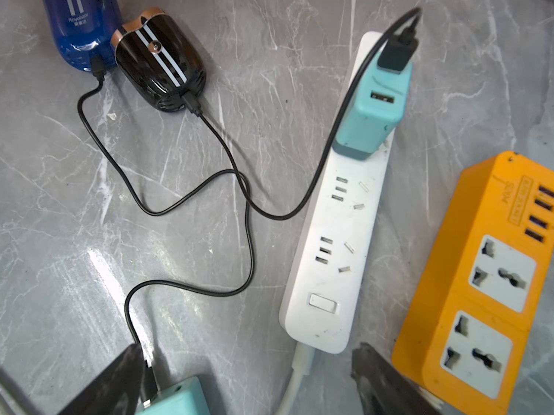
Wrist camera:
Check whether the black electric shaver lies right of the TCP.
Nope

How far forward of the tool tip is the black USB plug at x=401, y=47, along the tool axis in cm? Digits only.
8.0

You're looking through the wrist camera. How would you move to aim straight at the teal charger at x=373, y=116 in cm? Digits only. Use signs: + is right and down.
6.4, -7.3

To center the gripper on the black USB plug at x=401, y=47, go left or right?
right

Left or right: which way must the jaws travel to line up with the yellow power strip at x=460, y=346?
right

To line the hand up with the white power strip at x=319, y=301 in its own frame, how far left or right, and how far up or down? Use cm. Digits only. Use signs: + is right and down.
4.3, 2.6

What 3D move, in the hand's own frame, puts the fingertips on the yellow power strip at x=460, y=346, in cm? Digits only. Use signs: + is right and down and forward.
12.3, 4.0, 3.6

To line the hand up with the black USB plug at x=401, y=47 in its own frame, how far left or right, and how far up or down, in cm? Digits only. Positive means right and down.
7.3, -10.2

